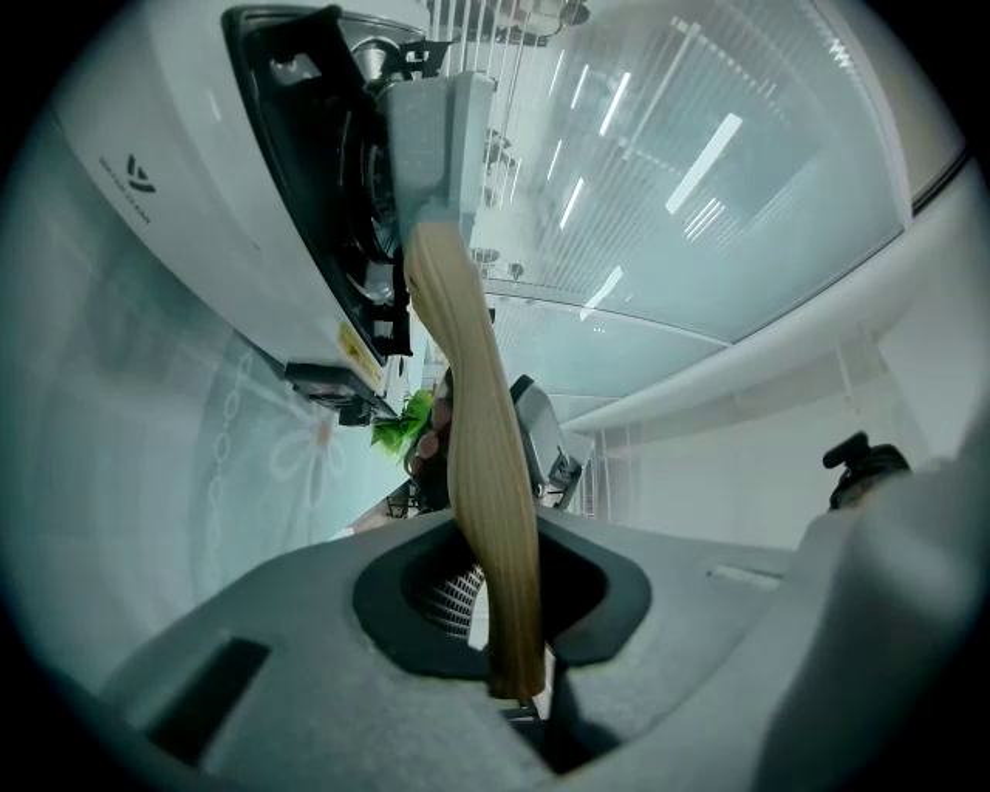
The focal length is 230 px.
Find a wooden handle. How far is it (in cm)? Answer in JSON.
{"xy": [486, 463], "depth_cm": 7.4}
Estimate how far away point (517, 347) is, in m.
1.133
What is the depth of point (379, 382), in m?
0.172
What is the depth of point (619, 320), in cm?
87.8
